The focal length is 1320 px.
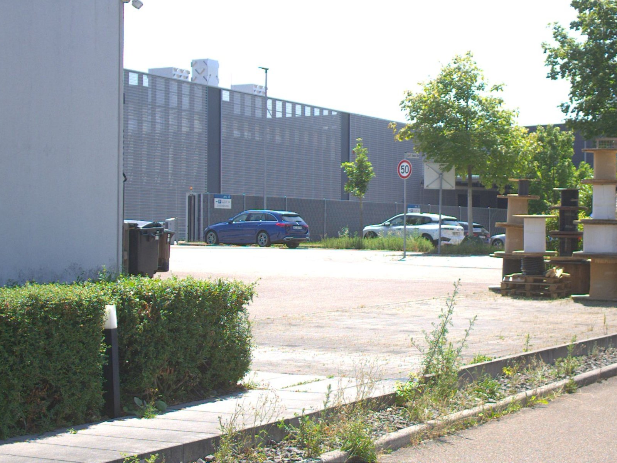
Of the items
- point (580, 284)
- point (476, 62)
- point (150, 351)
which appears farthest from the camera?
point (476, 62)

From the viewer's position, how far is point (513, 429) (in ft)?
32.5

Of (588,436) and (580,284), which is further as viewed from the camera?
(580,284)

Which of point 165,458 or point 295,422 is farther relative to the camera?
point 295,422

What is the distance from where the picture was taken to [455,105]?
44504 millimetres

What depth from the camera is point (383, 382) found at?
10.8 meters

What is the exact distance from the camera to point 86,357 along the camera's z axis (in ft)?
27.1

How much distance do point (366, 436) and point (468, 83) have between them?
3813 centimetres

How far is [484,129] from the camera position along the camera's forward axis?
45823 mm

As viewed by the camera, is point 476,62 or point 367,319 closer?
point 367,319

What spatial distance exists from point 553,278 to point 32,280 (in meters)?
15.4

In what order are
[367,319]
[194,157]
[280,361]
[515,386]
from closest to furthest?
[515,386]
[280,361]
[367,319]
[194,157]

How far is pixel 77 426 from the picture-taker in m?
8.22

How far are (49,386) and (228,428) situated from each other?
3.67 ft

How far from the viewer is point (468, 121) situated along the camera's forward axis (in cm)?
4451

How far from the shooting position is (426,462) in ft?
28.1

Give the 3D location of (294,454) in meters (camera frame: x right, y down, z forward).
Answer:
(-0.09, 1.40, 8.36)

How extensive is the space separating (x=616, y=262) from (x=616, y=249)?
0.32 m

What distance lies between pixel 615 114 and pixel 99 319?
28.9 metres

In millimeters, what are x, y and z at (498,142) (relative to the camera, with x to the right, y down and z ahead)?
(6333, -2944, 44107)

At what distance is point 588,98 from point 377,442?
1182 inches

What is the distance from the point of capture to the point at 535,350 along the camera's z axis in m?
13.9

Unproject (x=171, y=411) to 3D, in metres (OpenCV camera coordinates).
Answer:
(-0.94, 1.22, 9.01)
